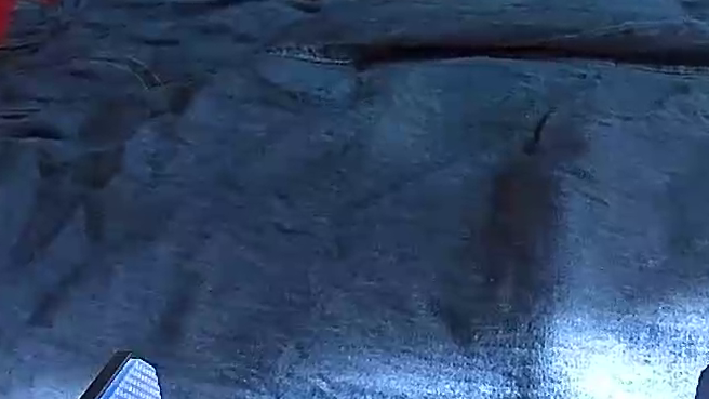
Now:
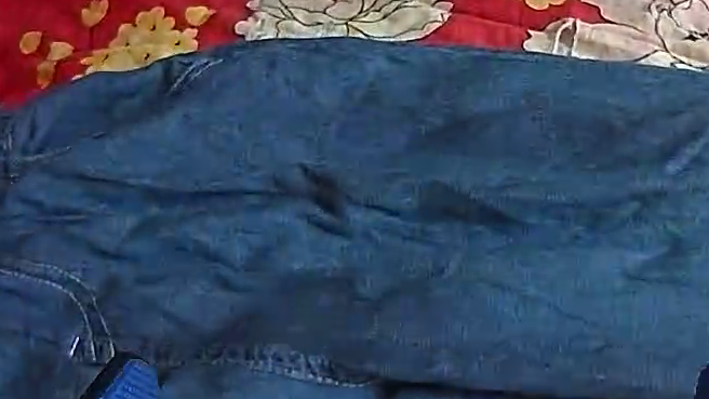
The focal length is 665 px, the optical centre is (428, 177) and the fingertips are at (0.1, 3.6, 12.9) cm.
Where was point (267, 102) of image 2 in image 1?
out of view
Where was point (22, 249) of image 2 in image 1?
[87, 48]
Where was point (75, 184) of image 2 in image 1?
[122, 10]
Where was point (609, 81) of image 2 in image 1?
out of view
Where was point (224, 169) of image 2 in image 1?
out of view
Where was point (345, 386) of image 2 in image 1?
[335, 59]
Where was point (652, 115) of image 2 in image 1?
out of view
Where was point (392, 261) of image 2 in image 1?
[355, 9]
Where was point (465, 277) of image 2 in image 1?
[405, 3]
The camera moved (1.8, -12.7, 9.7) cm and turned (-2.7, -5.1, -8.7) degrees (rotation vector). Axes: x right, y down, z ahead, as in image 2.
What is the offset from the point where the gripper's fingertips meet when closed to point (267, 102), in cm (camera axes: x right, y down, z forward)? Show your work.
In image 1: out of view, so can't triangulate
Depth by eye ≈ 26.5 cm
Right of the camera ≈ -6.6 cm
Down from the camera ≈ -3.0 cm
Offset = (right, down, depth) - fingertips = (-6.6, -3.0, 26.5) - (0.1, 3.6, 12.9) = (-6.7, -6.6, 13.6) cm
Would the fingertips close on that exact spot? no
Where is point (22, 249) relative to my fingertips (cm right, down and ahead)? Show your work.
In image 1: (87, 48)
Lens distortion: too large to triangulate
Depth by eye ≈ 21.0 cm
Right of the camera ≈ -14.9 cm
Down from the camera ≈ 2.7 cm
Offset = (right, down, depth) - fingertips = (-14.9, 2.7, 21.0) - (0.1, 3.6, 12.9) = (-15.0, -0.9, 8.1) cm
Would the fingertips close on that exact spot? no
